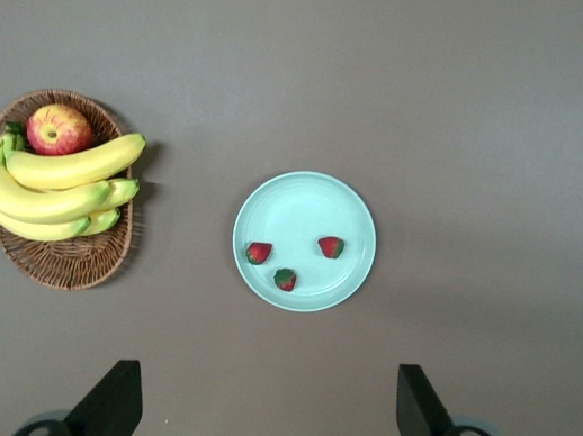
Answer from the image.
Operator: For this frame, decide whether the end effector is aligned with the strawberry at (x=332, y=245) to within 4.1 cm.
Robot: No
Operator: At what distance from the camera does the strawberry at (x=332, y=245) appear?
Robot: 59.9 cm
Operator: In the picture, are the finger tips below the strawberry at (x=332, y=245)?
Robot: Yes
